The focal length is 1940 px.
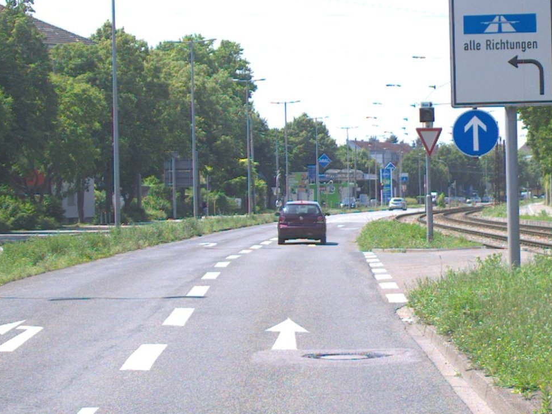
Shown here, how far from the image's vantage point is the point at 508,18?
24.3 metres

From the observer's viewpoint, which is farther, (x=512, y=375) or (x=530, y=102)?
(x=530, y=102)

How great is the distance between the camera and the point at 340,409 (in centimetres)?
1384

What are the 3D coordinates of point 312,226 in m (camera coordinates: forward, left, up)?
(63.89, -1.20, -0.62)

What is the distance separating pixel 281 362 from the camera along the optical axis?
17.3 m

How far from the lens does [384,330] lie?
71.5 ft

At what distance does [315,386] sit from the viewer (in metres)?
15.5

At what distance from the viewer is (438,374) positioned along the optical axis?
53.3 feet

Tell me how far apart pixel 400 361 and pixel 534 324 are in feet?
4.08

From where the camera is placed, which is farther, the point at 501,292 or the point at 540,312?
the point at 501,292

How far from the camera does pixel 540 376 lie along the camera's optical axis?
13690mm

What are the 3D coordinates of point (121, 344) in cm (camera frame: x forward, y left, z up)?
(1968, 157, -138)

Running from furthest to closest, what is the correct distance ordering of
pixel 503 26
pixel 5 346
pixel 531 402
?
pixel 503 26
pixel 5 346
pixel 531 402

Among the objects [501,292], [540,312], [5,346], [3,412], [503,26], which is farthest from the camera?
[503,26]

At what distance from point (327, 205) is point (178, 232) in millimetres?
6048

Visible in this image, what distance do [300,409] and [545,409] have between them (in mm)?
2009

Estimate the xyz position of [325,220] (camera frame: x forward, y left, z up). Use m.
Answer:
(64.12, -1.63, -0.44)

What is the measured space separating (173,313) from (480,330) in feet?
23.3

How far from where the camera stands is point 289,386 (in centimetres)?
1561

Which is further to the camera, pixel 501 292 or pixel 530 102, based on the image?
pixel 530 102

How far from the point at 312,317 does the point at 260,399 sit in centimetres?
943

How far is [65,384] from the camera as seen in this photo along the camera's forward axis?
51.6 feet

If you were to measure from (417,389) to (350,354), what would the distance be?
318cm
